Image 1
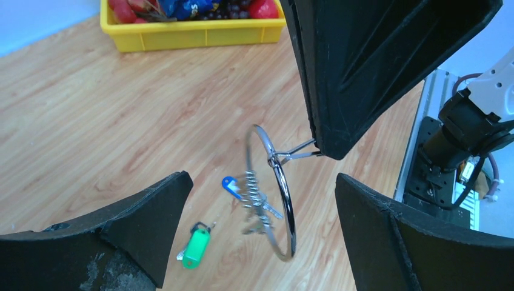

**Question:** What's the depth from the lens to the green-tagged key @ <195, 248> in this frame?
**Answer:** 0.322 meters or so.

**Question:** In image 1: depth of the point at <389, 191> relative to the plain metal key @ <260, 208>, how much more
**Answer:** My estimate is 0.060 meters.

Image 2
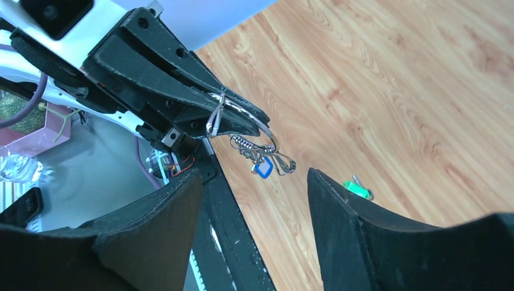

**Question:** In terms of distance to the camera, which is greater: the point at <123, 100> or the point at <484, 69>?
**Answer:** My answer is the point at <484, 69>.

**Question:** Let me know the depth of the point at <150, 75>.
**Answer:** Roughly 0.183 meters.

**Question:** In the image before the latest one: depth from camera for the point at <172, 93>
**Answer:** 0.474 meters.

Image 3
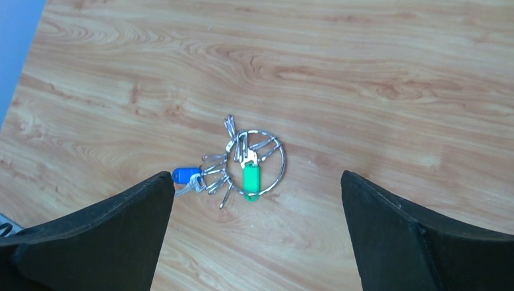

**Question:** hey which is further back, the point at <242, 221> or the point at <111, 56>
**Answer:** The point at <111, 56> is farther.

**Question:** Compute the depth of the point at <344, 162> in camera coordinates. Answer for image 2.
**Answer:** Close to 0.491 meters.

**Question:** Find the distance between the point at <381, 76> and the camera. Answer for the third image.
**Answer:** The depth is 0.325 meters.

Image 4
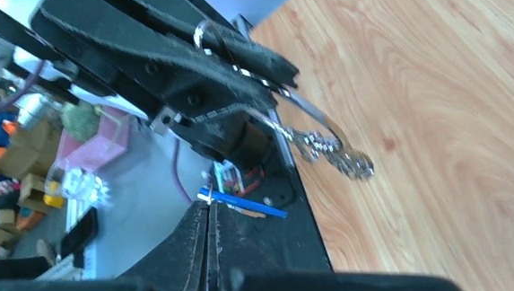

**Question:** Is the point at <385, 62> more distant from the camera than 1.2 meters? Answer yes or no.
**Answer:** No

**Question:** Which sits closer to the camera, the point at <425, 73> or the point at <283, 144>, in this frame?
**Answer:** Pretty sure it's the point at <425, 73>.

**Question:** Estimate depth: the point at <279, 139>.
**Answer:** That's 0.559 meters.

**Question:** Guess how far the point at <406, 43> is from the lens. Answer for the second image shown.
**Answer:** Around 0.540 meters.

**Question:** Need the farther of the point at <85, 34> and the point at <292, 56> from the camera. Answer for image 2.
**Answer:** The point at <292, 56> is the more distant one.

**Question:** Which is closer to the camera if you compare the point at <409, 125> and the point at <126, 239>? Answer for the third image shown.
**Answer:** The point at <126, 239>.

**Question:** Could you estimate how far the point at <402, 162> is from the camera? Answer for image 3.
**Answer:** It's about 0.304 meters away.

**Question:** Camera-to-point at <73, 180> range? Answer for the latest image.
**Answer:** It's roughly 0.803 meters from the lens.

